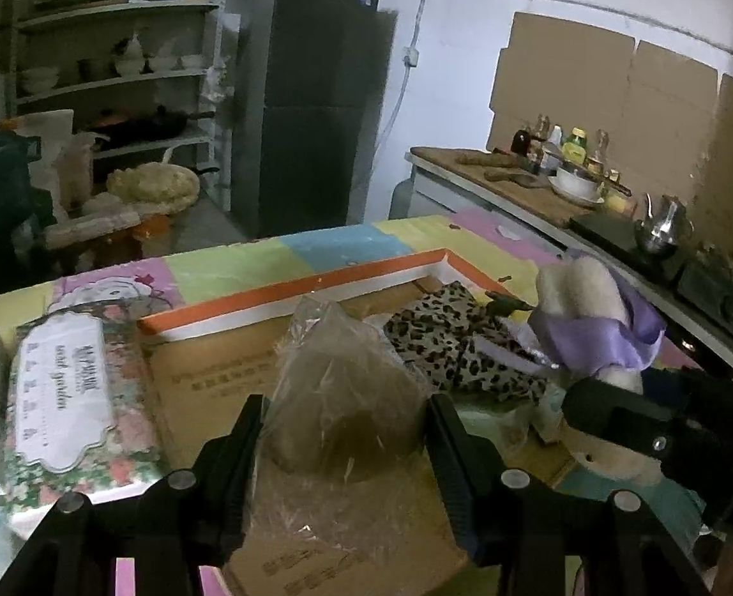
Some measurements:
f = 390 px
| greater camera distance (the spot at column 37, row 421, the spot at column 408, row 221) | the spot at column 408, row 221 |
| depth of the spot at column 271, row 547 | 16.0 centimetres |
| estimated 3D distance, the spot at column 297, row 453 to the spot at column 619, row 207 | 138.8 centimetres |
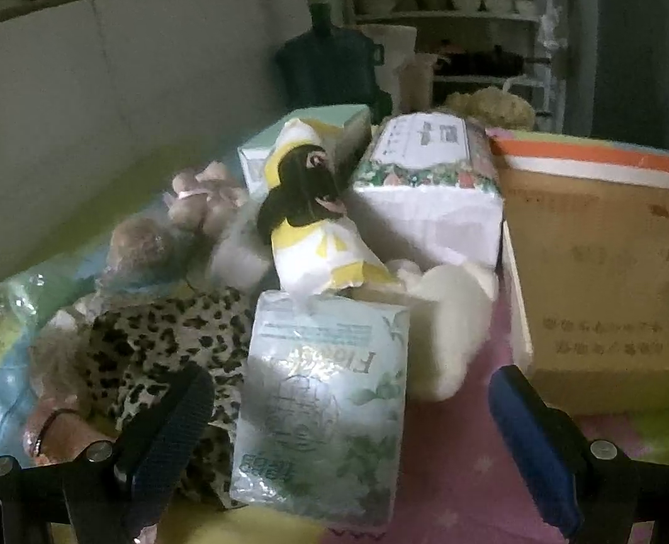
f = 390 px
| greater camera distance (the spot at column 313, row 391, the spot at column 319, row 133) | the spot at column 319, row 133 |
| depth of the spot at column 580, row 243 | 21.2 centimetres |
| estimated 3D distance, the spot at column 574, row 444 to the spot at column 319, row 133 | 18.9 centimetres |
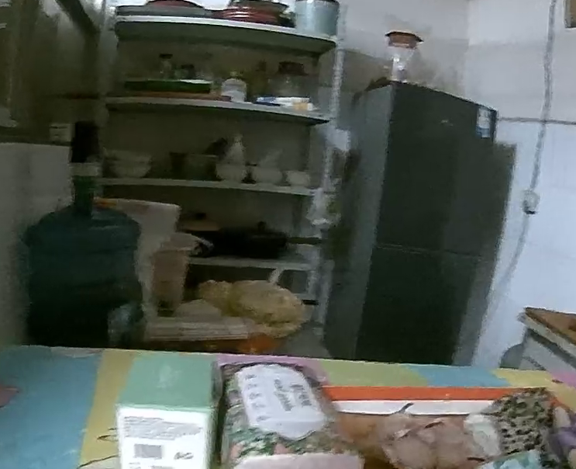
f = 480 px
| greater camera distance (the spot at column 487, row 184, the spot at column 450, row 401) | the spot at column 487, row 184 |
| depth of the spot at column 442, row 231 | 213.8 centimetres |
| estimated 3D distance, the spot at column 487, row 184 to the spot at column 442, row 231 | 33.3 centimetres |
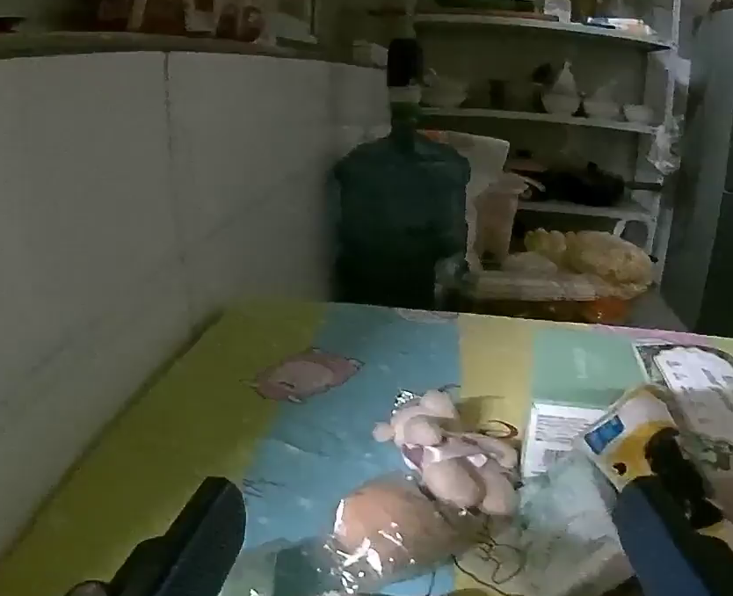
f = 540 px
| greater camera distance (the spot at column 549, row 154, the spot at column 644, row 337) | the spot at column 549, row 154 |
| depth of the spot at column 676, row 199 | 200.8 centimetres |
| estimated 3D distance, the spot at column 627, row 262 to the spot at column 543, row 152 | 101.7 centimetres |
